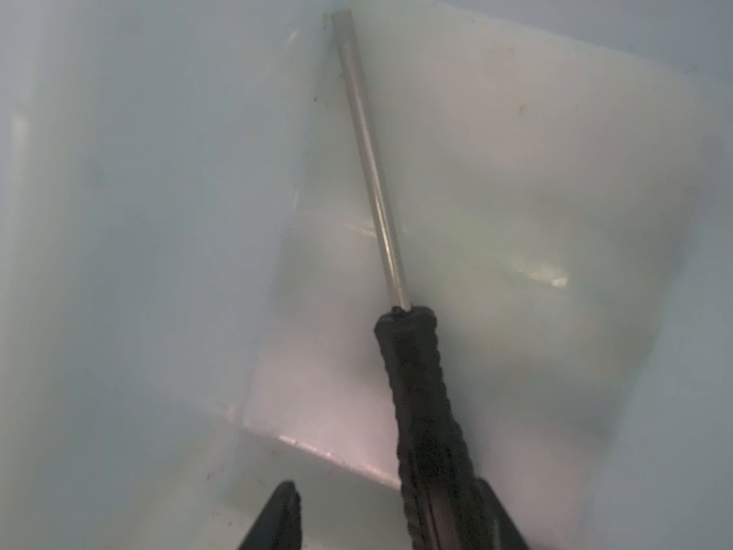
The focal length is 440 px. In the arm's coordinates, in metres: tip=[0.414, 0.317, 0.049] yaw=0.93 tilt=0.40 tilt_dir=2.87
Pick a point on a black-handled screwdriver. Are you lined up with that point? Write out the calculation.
Black-handled screwdriver: at (420, 416)
Going straight down, the gripper lands at: (375, 432)
Error right in the picture ≈ 0.012 m
Error up in the picture ≈ 0.012 m
Picture right, in the arm's axes = (cos(yaw), sin(yaw)) = (cos(0.93), sin(0.93)) = (0.598, 0.802)
Picture up, in the arm's axes = (-sin(yaw), cos(yaw)) = (-0.802, 0.598)
Move = error right × picture right + error up × picture up = 0.012 × (0.598, 0.802) + 0.012 × (-0.802, 0.598) = (-0.002, 0.017) m
New position = tip + move = (0.414, 0.317) + (-0.002, 0.017) = (0.412, 0.334) m
Distance to move = √((-0.002)² + 0.017²) = 0.017 m
Lined up (within 0.02 m)? 0.017 < 0.02, so yes
